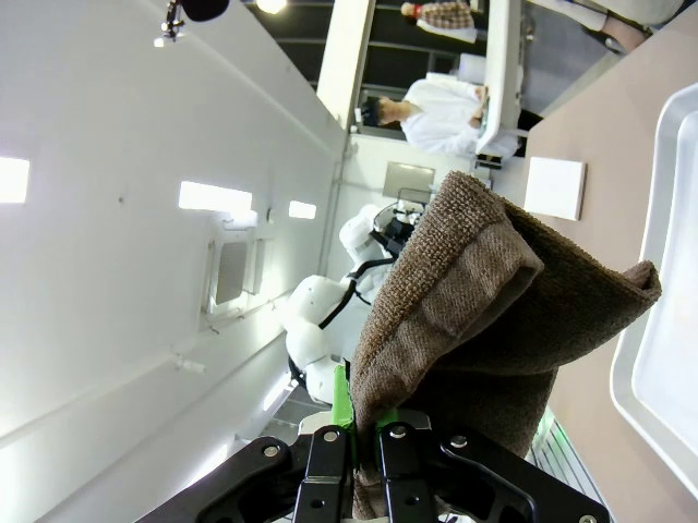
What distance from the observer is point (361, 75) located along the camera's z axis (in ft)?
17.556

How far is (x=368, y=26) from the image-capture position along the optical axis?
16.907 ft

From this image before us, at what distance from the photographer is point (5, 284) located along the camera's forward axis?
1227 mm

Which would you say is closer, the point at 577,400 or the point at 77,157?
the point at 577,400

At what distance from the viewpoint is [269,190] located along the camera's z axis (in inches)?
141.28

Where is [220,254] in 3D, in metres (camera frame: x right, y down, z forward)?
(-0.985, -0.115, 2.980)

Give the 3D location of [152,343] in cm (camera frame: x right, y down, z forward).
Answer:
(-125.1, 47.6, 230.8)

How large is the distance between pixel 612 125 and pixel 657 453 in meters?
0.488

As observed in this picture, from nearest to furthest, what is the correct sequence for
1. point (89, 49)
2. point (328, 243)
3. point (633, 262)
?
point (633, 262) → point (89, 49) → point (328, 243)

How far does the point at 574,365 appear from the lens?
55.7 cm

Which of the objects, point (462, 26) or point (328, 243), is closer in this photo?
point (462, 26)

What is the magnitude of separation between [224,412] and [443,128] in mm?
2968

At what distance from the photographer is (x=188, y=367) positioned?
2.683m

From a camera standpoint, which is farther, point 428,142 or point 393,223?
point 428,142

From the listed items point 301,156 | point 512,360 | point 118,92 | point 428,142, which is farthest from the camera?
point 301,156

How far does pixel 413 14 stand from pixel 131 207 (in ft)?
12.238

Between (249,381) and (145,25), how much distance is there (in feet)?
10.690

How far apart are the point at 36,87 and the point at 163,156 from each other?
982 millimetres

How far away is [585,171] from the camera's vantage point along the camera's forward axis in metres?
0.621

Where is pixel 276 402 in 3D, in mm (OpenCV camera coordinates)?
(-860, 1596, 4546)

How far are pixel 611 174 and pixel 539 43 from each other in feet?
12.719

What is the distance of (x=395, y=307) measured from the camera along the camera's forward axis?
0.105 meters

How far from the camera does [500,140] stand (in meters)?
1.871
